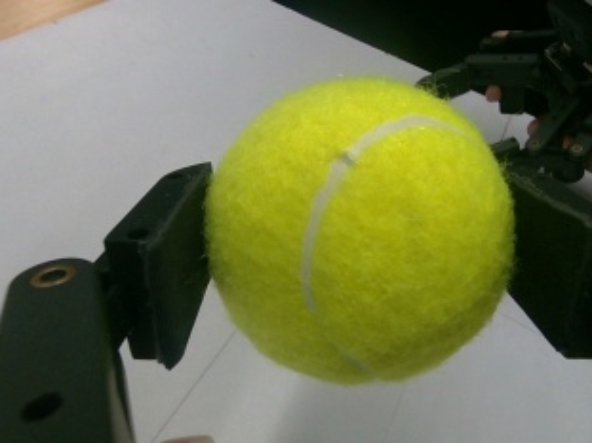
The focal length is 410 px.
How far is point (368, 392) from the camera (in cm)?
21.4
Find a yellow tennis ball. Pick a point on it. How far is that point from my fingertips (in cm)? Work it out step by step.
Where the fingertips would meet: pixel (343, 210), depth ~ 10.8 cm
Yellow tennis ball: pixel (360, 229), depth ~ 7.7 cm
Forward = object depth - fingertip depth = 7.7 - 10.8 = -3.1 cm
Right of the fingertips ~ 0.2 cm
Down from the fingertips ~ 0.5 cm
Distance = sqrt(forward**2 + right**2 + down**2) = sqrt((-3.1)**2 + 0.2**2 + 0.5**2) = 3.1 cm
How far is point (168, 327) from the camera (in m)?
0.081
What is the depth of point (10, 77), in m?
0.306
